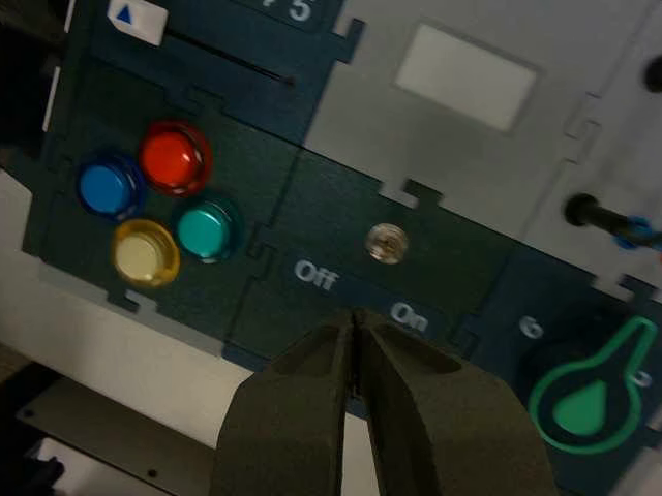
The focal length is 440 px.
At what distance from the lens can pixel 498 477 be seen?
0.069 m

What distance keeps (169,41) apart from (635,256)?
0.679 feet

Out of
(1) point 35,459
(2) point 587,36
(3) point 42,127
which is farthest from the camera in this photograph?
(1) point 35,459

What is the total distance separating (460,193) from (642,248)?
7.7 cm

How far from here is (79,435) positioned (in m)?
0.432

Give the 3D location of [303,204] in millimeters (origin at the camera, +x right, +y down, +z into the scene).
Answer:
(-12, -18, 185)

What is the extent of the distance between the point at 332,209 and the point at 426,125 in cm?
5.0

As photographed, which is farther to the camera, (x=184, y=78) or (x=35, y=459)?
(x=35, y=459)

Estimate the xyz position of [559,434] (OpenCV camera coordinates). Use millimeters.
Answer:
(96, 79, 185)

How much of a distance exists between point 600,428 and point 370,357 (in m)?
0.134

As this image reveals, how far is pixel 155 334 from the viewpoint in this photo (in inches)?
11.69

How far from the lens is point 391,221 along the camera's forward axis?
0.601 ft

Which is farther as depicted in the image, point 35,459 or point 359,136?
point 35,459

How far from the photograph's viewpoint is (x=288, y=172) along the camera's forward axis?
182mm

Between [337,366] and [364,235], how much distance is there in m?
0.097

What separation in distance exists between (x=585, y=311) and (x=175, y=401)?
10.46 inches

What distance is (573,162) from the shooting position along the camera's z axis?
0.171 meters

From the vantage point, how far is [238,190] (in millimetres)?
186

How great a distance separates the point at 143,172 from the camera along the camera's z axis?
0.183 meters

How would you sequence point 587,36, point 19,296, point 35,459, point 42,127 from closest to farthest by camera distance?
point 587,36, point 42,127, point 19,296, point 35,459

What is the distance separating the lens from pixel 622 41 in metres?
0.158

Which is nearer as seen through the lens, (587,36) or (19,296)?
(587,36)

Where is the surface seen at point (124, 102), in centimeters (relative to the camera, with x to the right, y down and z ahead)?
(-8.6, -6.1, 18.1)
